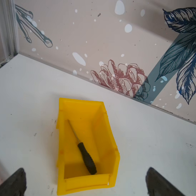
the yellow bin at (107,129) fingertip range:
19 cm.
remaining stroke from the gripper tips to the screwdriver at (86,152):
15 cm.
